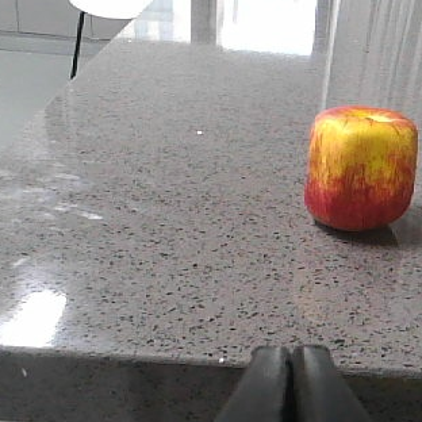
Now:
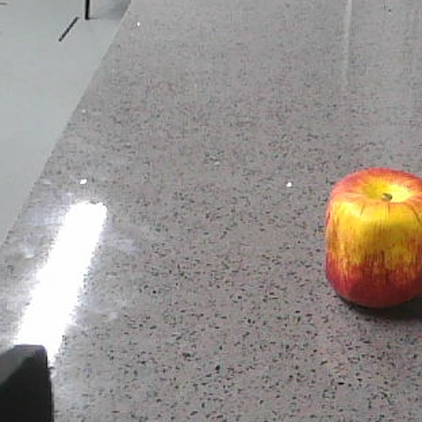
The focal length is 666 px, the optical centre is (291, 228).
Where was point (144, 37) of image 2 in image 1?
[134, 49]
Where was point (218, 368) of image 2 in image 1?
[195, 265]
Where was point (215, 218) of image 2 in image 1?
[198, 167]
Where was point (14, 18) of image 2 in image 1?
out of view
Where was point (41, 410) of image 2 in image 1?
on the gripper
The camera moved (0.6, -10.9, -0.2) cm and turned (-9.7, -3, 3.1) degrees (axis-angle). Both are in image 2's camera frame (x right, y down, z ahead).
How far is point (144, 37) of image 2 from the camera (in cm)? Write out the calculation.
In image 1: (134, 49)
Lens distortion: small
Corrected for the turn = (134, 49) rotated by (9.7, 3, -3.1) degrees = (149, -67)
Parallax in y = -67 − 37 = -104 px
Pixels from centre = -67 − 228 = -295 px
Depth = (focal length × move down − pixels from centre × move ahead) / parallax = (666 × (-10.9) − (-295) × (-0.2)) / (-104) = (-7259.4 − 59) / (-104) = -7318.4 / (-104) = 70.4 cm
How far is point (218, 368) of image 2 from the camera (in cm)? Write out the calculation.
In image 1: (195, 265)
Lens distortion: small
Corrected for the turn = (195, 265) rotated by (9.7, 3, -3.1) degrees = (229, 156)
Parallax in y = 156 − 368 = -212 px
Pixels from centre = 156 − 228 = -72 px
Depth = (focal length × move down − pixels from centre × move ahead) / parallax = (666 × (-10.9) − (-72) × (-0.2)) / (-212) = (-7259.4 − 14.4) / (-212) = -7273.8 / (-212) = 34.3 cm
